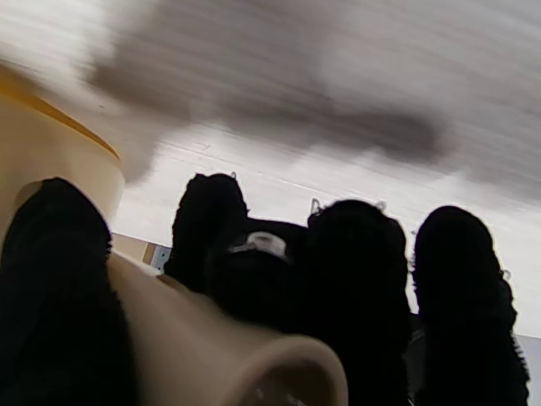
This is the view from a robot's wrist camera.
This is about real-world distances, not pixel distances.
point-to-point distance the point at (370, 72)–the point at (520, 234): 106 mm.
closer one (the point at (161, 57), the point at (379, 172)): The point at (161, 57).
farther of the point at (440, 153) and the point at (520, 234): The point at (520, 234).
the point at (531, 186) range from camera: 112 mm.
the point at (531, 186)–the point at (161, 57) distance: 96 mm.
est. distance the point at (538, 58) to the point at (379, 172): 69 mm.
